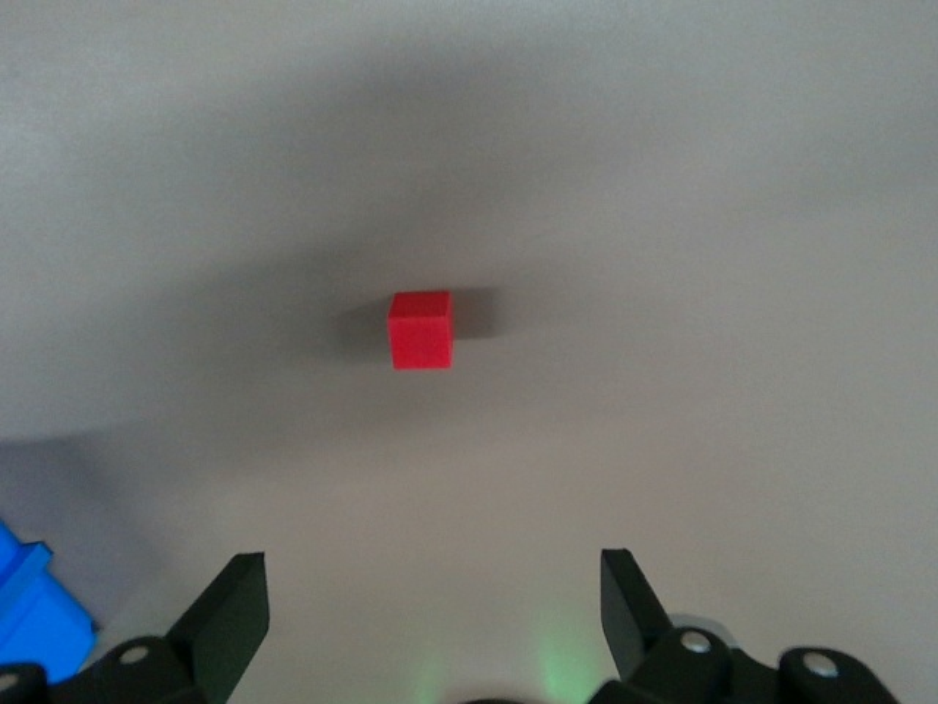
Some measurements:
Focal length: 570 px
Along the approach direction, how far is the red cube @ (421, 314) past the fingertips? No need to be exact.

around 17 centimetres

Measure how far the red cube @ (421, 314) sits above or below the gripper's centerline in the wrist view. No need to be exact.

up 6 centimetres

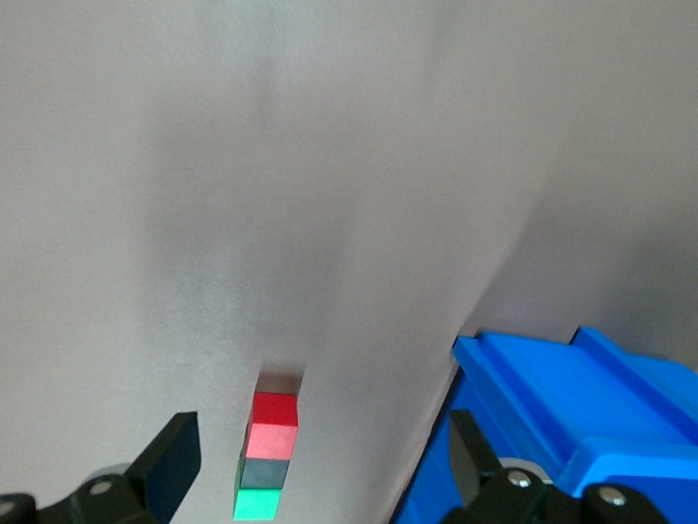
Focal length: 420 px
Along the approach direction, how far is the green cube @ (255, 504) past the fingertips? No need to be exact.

around 16 centimetres

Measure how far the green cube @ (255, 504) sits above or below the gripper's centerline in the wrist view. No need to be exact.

down 16 centimetres

